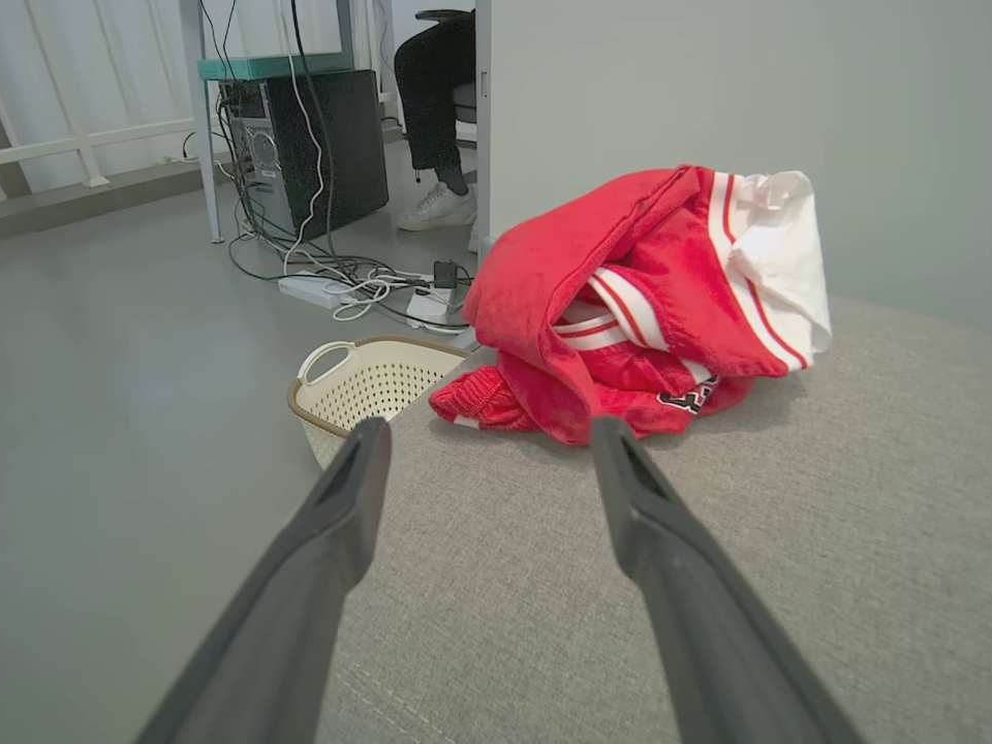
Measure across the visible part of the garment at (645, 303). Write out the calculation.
True span ≈ 20.0 cm
Edges: (473, 325), (824, 281)
Span in the image = √((824 − 473)² + (325 − 281)²) = 354 px
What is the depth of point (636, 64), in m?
0.671
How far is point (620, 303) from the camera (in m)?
0.252
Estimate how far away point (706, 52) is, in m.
0.627
